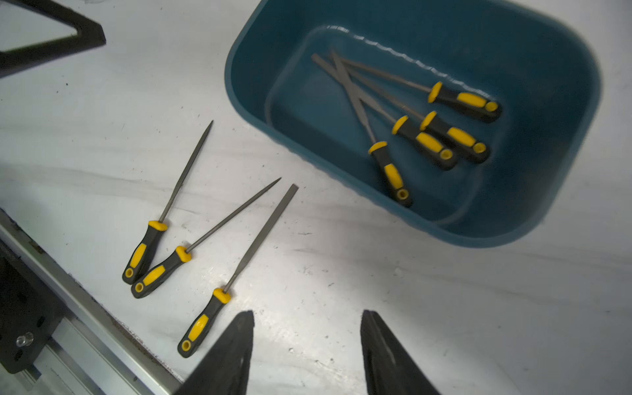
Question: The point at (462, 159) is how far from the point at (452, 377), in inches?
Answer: roughly 6.8 inches

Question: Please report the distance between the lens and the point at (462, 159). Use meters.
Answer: Approximately 0.204 meters.

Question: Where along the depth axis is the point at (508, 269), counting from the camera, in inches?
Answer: 7.4 inches from the camera.

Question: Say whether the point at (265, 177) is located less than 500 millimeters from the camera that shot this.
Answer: Yes

